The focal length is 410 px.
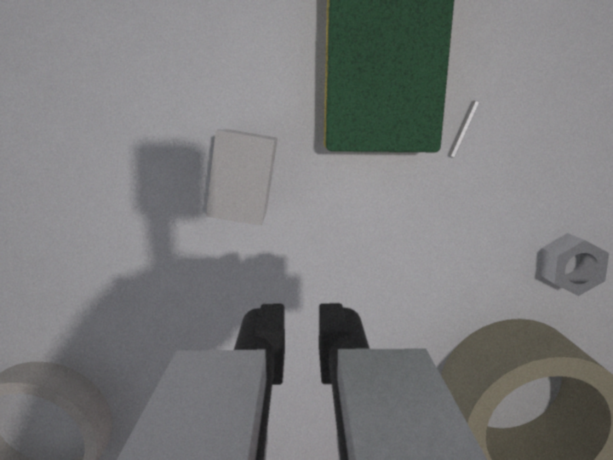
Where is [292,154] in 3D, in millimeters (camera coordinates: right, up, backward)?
(-9, 46, -253)

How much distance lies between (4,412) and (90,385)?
6.9 centimetres

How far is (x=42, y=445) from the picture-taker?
11.86 inches

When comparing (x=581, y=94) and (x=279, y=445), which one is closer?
(x=581, y=94)

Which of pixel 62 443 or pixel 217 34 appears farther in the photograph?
pixel 62 443

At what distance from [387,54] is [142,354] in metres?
0.25

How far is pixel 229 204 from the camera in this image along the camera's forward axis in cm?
22.3

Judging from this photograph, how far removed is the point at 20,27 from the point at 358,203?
219mm

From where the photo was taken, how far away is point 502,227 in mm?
267

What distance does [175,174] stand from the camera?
25.4 cm

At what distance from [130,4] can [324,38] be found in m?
0.11

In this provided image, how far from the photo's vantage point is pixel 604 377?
241 millimetres

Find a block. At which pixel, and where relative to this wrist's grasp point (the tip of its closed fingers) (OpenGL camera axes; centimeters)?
[241,176], offset (-3.3, 6.2, -7.4)

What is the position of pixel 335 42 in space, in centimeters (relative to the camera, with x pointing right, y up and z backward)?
(1.5, 9.7, -21.4)

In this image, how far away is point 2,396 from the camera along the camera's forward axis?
291 mm

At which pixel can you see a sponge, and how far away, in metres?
(386, 74), 0.218 metres

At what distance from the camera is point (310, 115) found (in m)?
0.25

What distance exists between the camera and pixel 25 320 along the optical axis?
27.7 centimetres

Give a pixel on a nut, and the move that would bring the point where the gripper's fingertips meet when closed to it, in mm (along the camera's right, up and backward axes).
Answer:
(583,272), offset (181, 7, -122)

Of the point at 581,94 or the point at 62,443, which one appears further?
the point at 62,443
